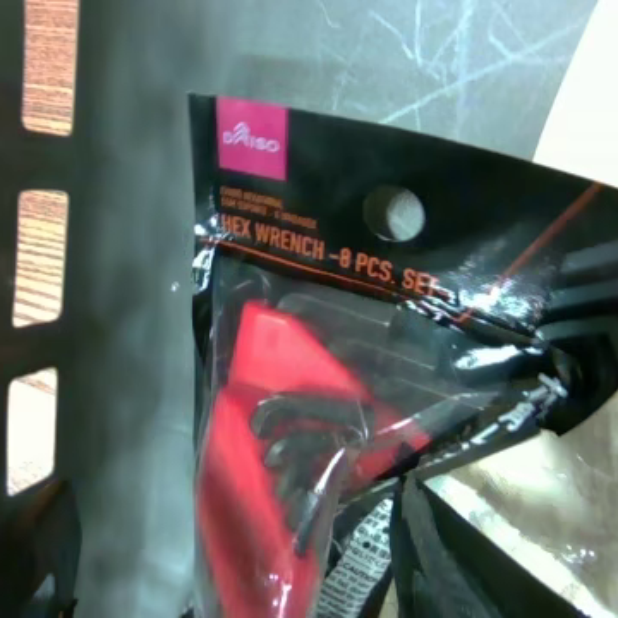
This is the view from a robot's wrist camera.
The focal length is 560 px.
State the up/down offset of the pink label from the gripper's pointing line in the gripper frame.
a: up 5.2 centimeters
b: down 5.2 centimeters
a: up 5.2 centimeters
How far away along the pointing direction is the pink label from the gripper fingertips?
a: 3.0 centimeters
b: 5.8 centimeters
a: 3.0 centimeters
distance left right from fingers to the pink label?
right 0.5 centimeters
